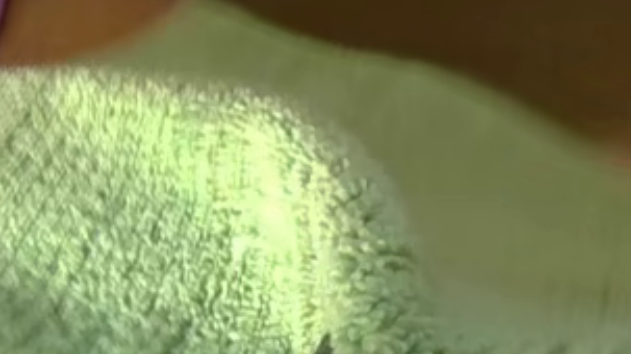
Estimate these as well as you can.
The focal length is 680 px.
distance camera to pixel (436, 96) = 333mm
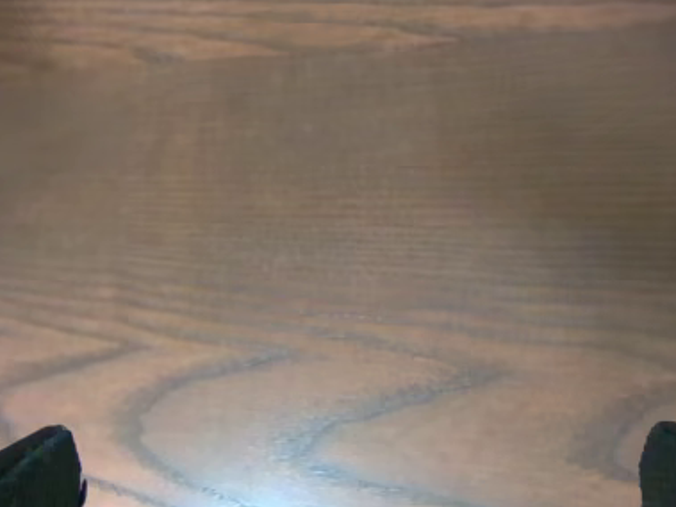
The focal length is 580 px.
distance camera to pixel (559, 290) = 276mm
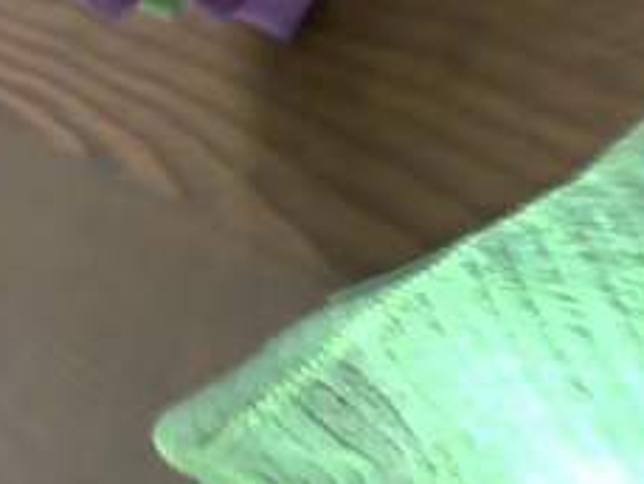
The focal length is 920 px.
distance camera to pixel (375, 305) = 205mm
